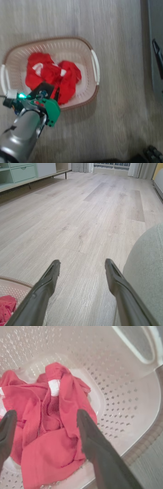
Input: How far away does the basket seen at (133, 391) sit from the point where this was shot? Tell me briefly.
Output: That's 9.2 inches.
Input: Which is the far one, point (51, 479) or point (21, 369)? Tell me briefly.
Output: The more distant is point (21, 369).
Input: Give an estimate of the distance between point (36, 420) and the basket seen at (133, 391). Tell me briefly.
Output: Best guess: 5.7 inches.
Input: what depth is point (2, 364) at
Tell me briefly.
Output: Roughly 9.0 inches.
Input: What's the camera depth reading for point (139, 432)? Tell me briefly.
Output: About 8.4 inches.
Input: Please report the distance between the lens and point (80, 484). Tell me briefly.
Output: 7.8 inches.
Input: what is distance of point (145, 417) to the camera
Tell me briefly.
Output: The camera is 8.5 inches from point (145, 417).
